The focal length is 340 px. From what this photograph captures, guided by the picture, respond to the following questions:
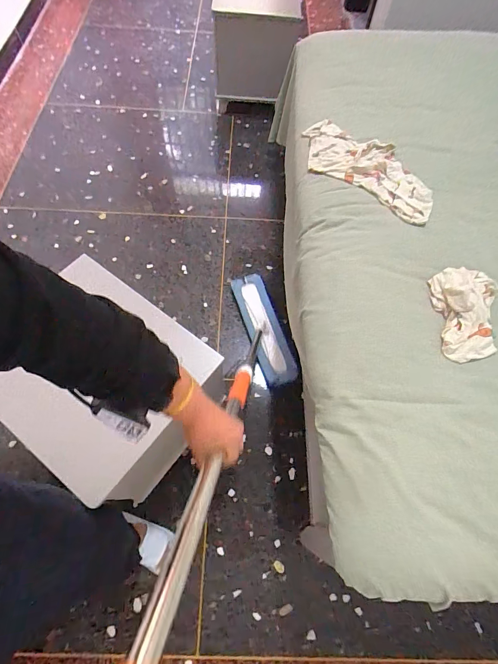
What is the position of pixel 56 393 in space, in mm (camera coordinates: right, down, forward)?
(-387, 123, 685)

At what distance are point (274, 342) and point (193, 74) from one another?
164.7cm

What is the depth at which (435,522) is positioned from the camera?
1.849 ft

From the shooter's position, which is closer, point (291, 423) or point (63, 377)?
point (63, 377)

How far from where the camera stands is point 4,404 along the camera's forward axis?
666 mm

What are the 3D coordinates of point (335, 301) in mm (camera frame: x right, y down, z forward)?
(191, -68, 750)

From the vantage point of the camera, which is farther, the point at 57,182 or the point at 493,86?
the point at 57,182

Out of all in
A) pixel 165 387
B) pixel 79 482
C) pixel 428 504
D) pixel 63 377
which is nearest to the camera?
pixel 63 377

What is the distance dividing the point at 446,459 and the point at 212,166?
5.009 ft

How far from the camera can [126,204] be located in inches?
57.60

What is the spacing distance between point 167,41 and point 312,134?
1420 millimetres

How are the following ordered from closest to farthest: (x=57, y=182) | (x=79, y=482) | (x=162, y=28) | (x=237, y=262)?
(x=79, y=482) < (x=237, y=262) < (x=57, y=182) < (x=162, y=28)

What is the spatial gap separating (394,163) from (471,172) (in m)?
0.218

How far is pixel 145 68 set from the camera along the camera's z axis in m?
1.853

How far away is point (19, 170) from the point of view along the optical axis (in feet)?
4.990

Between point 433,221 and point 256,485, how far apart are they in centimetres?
88.9

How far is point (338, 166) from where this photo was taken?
91.4 cm

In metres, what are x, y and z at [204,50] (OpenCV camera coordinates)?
(-0.234, -1.493, 1.803)

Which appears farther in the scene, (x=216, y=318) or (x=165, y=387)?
(x=216, y=318)

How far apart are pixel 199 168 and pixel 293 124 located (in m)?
0.506

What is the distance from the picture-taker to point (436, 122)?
974 mm

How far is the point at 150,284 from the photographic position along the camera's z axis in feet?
4.363

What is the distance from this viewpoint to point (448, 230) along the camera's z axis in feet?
2.721
